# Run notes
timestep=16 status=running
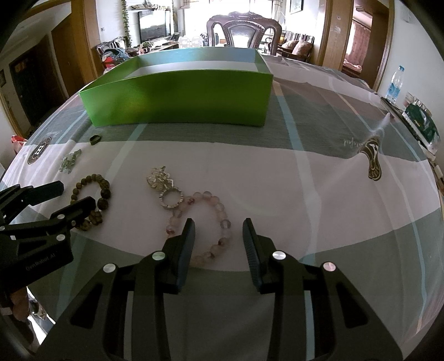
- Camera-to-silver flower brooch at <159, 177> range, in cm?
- About 15.7 centimeters
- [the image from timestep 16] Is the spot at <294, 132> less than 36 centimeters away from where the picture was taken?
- Yes
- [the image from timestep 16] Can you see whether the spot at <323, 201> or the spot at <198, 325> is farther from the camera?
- The spot at <323, 201>
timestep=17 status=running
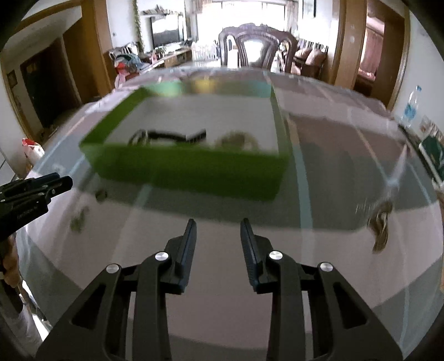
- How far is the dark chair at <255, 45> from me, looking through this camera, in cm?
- About 73.7 centimeters
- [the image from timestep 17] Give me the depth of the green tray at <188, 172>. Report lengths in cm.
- About 18.4 centimeters
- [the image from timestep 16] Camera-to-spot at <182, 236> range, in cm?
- About 9.4 centimeters
